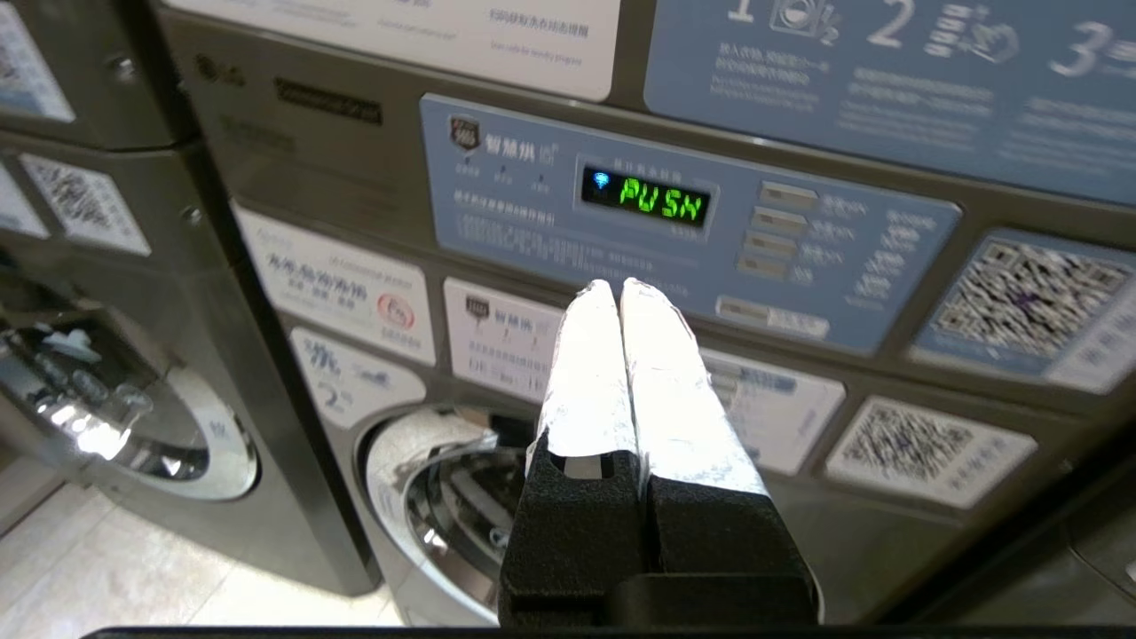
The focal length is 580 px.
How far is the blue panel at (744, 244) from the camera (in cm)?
32.4
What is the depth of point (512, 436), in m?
0.535
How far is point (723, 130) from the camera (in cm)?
27.3
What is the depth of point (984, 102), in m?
0.234
